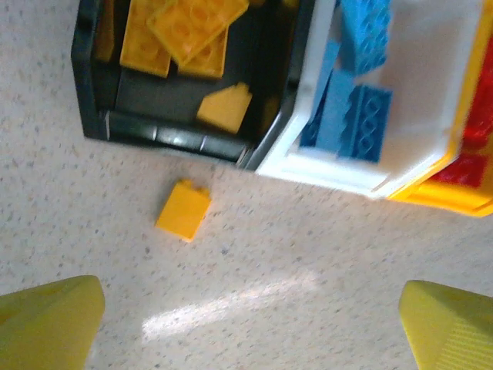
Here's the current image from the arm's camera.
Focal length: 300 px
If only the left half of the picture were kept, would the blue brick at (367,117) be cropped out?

yes

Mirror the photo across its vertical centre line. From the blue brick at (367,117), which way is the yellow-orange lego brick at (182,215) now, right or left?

right

